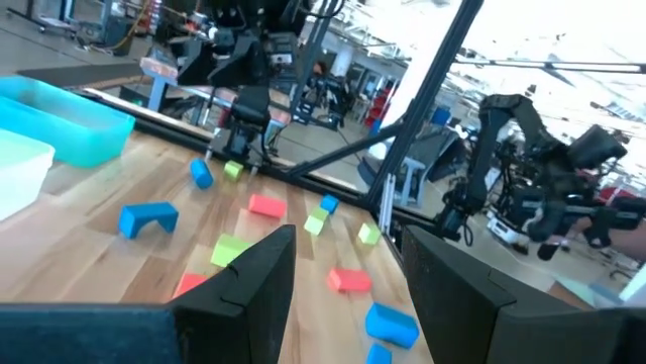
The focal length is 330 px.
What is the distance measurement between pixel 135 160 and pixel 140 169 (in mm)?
37

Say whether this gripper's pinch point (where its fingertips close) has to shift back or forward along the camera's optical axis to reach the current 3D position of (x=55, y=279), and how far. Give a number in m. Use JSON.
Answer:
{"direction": "forward", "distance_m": 0.194}

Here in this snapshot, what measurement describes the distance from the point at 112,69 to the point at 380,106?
3.199 m

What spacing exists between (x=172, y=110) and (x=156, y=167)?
187.9 cm

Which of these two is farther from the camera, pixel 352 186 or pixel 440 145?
pixel 440 145

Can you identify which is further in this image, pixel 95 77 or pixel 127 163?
pixel 95 77

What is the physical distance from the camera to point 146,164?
0.587m

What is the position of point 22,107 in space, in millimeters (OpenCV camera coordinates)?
(-420, -107, 449)

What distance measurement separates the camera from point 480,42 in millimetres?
4194

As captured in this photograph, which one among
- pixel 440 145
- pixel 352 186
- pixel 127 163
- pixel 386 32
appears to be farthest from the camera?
pixel 386 32

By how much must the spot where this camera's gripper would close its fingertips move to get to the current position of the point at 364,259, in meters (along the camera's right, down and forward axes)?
(0.062, 0.116, 0.487)

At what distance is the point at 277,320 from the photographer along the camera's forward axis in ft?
0.254

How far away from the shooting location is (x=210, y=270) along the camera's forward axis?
404mm

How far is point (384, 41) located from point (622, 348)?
4597mm

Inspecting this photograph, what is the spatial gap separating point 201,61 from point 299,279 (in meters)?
0.322

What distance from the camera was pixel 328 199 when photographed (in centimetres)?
72.3

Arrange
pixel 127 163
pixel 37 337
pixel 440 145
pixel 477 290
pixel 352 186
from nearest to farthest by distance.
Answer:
pixel 37 337 → pixel 477 290 → pixel 127 163 → pixel 352 186 → pixel 440 145

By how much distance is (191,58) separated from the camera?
0.421 m

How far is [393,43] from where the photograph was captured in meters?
4.070

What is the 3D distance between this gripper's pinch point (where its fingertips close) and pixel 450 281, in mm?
38

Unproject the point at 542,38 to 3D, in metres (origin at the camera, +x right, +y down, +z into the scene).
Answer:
(2.661, -1.788, 3.958)

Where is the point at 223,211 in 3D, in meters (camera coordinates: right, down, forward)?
(-0.171, 0.045, 0.548)

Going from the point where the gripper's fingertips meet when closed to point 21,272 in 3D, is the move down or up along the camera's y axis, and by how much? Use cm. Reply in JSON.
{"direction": "down", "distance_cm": 6.1}

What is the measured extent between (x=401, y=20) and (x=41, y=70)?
3934 mm

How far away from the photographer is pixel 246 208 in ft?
1.937

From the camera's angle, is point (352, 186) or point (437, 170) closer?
point (352, 186)

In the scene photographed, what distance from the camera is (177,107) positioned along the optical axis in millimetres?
2399
